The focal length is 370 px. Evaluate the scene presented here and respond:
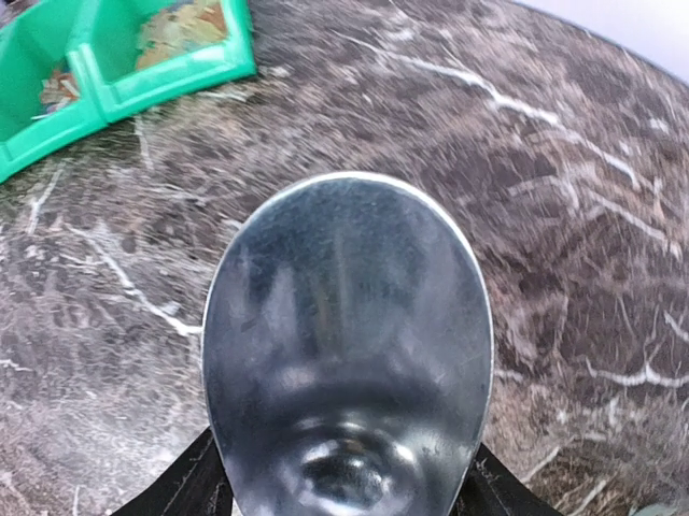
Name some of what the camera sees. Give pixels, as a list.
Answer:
- steel scoop (345,324)

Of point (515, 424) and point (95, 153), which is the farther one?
point (95, 153)

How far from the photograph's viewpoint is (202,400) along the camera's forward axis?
20.3 cm

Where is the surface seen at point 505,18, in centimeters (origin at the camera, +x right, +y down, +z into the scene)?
(16.0, -22.5, 26.9)

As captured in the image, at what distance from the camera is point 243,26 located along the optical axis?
21.4 centimetres

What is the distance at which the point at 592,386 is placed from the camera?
187 mm

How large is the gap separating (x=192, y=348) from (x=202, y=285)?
40 mm

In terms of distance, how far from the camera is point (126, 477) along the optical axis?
0.624 ft

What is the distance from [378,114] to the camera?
24.5 centimetres

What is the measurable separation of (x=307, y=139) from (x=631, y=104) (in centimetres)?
29.5

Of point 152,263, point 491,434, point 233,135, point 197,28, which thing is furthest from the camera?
point 197,28

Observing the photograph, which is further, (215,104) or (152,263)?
(215,104)

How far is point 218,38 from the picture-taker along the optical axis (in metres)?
0.264

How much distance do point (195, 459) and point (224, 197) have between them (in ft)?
0.623

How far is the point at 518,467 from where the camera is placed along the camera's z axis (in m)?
0.180

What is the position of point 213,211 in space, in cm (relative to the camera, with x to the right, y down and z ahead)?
(-8.0, -3.1, 23.4)

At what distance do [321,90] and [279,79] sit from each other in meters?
0.036

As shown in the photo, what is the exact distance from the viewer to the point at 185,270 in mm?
225
